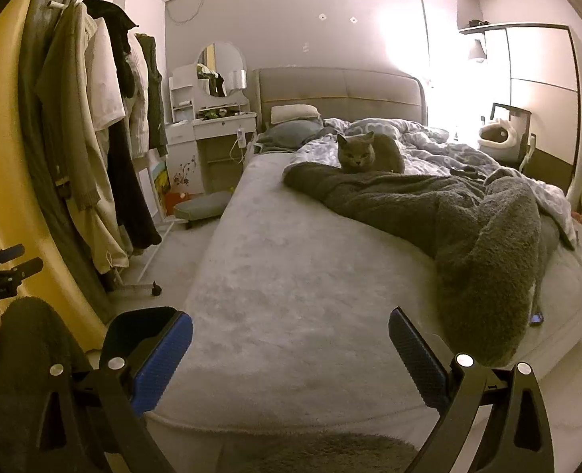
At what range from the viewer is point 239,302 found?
348 millimetres

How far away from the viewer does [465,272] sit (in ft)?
0.81

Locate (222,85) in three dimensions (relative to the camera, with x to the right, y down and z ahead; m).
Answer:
(-0.574, -1.273, 1.723)

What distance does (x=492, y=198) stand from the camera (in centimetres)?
30.9

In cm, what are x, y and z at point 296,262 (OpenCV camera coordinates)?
(1.0, 4.6, 42.9)

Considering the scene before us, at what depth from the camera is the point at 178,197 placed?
1761 millimetres

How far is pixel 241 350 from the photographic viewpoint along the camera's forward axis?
274 millimetres

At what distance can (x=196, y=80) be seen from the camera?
65.81 inches

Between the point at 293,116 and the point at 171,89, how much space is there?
3.756 ft

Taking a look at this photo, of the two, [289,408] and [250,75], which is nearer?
[289,408]

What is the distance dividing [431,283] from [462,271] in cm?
10.2

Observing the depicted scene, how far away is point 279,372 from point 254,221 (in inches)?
15.58

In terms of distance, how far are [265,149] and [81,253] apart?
43.42 inches

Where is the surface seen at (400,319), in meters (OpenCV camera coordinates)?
(0.050, 0.037, 0.099)

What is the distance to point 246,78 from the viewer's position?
5.505 feet

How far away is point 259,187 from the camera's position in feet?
2.67

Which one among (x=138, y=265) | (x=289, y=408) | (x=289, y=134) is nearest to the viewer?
(x=289, y=408)

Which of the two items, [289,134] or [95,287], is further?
[289,134]

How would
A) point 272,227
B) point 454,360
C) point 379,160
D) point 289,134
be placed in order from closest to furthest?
point 454,360, point 272,227, point 379,160, point 289,134

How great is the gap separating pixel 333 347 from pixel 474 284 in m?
0.19

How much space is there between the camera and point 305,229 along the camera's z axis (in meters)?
0.54

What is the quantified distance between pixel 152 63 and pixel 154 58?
2.7 centimetres

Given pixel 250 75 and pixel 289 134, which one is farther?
pixel 250 75
